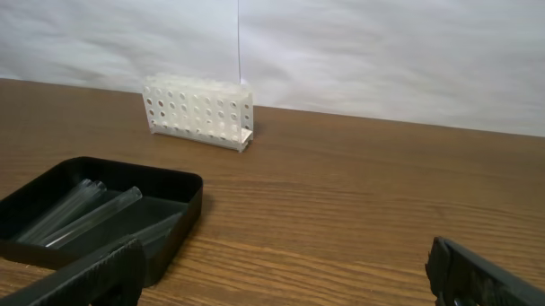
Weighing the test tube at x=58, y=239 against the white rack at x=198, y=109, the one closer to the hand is the test tube.
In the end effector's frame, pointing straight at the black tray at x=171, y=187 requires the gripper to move down.
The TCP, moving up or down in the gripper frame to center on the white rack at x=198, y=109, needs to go 2.7in down.
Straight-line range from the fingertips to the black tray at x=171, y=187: 11.7in.
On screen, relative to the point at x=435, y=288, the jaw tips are higher.
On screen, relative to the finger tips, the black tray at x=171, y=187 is higher.
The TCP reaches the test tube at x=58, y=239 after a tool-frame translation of 9.6in left, 5.6in down and 6.1in forward.
